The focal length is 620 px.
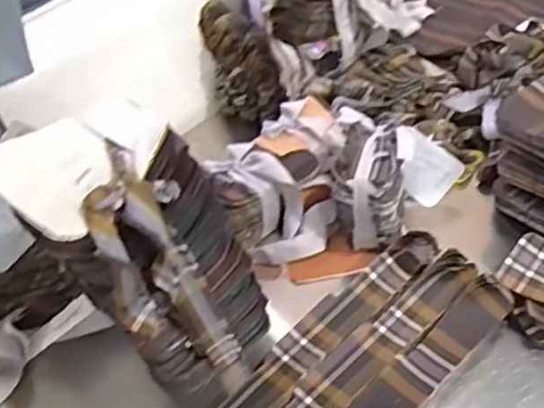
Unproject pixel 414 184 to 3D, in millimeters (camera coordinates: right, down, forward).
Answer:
(190, -26, 816)

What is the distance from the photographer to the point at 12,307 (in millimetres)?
773

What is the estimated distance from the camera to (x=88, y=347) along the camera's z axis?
759 mm

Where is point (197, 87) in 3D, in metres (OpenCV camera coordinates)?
(-0.116, -0.186, 1.073)

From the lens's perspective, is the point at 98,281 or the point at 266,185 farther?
the point at 266,185

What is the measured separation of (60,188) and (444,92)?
0.628 m

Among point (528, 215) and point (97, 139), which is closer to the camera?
point (97, 139)

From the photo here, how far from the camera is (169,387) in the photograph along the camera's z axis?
0.677 m

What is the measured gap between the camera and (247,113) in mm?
1050

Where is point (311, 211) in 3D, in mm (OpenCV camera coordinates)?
(52, 11, 801)

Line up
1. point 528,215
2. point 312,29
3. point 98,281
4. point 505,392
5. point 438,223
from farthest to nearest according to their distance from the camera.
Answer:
point 312,29
point 438,223
point 528,215
point 505,392
point 98,281

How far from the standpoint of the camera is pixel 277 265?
0.798 meters

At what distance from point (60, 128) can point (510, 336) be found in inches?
19.65

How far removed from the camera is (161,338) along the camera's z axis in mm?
619

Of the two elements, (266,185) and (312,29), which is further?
(312,29)

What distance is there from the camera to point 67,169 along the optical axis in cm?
56.2

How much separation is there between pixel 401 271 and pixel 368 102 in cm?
34.9

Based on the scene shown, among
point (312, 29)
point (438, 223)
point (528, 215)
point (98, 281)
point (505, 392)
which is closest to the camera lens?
point (98, 281)

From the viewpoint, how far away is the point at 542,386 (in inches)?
23.68

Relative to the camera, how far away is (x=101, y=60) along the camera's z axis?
37.16 inches

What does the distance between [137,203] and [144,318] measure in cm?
10.9

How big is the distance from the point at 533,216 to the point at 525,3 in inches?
23.22

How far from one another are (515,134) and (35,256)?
22.05 inches
